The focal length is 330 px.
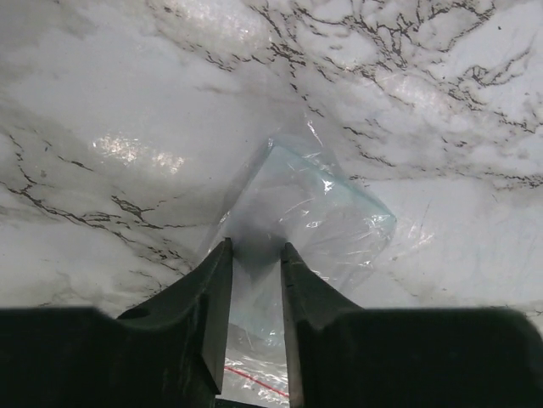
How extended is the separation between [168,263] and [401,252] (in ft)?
0.373

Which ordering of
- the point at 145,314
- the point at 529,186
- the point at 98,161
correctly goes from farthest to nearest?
the point at 529,186 > the point at 98,161 > the point at 145,314

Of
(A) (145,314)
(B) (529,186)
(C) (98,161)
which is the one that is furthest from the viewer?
(B) (529,186)

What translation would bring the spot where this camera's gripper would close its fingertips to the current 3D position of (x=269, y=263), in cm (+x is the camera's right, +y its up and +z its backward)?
(0.4, -0.8, -1.1)

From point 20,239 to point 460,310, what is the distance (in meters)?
0.172

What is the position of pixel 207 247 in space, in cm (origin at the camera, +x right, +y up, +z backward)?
(-3.1, -1.8, -15.5)

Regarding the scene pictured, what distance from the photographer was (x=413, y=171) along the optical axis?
0.150 meters

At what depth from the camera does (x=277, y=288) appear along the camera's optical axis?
0.166 metres

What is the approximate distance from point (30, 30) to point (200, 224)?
0.312 ft

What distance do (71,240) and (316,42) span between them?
13.5cm

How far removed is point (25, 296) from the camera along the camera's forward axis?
156 mm

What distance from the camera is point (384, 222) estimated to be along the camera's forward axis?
0.158 m

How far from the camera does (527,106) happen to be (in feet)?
0.472

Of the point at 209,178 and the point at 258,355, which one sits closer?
the point at 209,178

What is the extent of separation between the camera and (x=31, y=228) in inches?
5.69

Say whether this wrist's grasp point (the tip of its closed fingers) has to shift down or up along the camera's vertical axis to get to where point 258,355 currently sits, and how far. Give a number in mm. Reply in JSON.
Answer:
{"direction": "down", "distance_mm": 62}

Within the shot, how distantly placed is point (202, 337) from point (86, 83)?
107mm

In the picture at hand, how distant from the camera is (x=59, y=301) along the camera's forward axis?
15.9cm

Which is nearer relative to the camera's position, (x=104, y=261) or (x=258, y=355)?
(x=104, y=261)

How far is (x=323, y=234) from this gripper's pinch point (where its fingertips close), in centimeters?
3.1

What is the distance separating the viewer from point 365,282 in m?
0.169

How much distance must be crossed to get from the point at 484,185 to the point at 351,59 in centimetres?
8.7

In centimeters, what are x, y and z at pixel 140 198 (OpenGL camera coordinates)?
(-5.8, 0.4, -14.4)

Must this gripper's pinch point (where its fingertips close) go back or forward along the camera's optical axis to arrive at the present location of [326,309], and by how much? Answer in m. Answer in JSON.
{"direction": "back", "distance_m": 0.074}

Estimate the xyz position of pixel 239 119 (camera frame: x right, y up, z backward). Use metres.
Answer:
(-0.014, 0.036, -0.136)

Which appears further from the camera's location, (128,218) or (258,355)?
(258,355)

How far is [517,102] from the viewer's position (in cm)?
14.3
